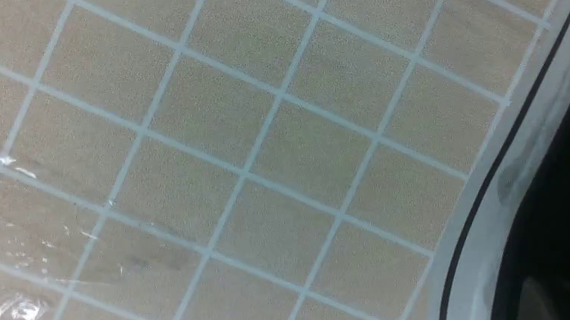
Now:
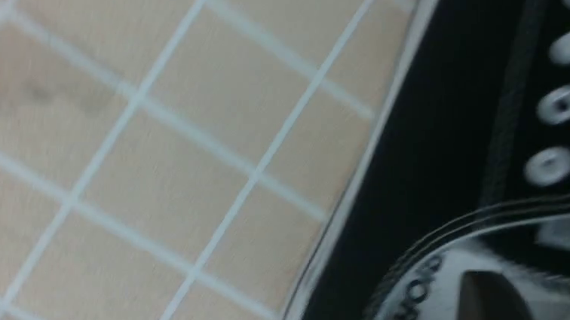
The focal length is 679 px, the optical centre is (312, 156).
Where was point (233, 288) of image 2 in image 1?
out of view
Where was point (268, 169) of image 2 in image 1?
[312, 287]
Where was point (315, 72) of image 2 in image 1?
[336, 209]
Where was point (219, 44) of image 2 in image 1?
[261, 203]
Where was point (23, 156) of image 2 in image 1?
[134, 307]
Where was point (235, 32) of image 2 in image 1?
[271, 191]
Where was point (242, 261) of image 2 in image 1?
out of view
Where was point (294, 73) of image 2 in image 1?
[320, 213]
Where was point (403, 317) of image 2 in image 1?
moved
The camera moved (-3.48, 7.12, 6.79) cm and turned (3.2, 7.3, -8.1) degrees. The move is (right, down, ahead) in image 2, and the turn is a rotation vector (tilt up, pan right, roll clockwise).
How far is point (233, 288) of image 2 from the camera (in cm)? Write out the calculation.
Match in image 1: out of view, so can't triangulate
Estimated depth ~ 24.5 cm
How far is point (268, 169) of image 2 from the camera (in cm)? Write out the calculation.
Match in image 1: (312, 287)
Lens distortion: small
With the camera's turn undone = (312, 287) rotated by (-3.2, -7.3, 8.1) degrees = (203, 321)
Shift in y = 321 - 169 = 152 px
Pixels from centre = 321 - 156 = 165 px
Depth = (focal length * move down - pixels from centre * move ahead) / shift = (679 * 7.12 - 165 * 6.79) / 152 = (4834.48 - 1120.35) / 152 = 3714.13 / 152 = 24.4 cm
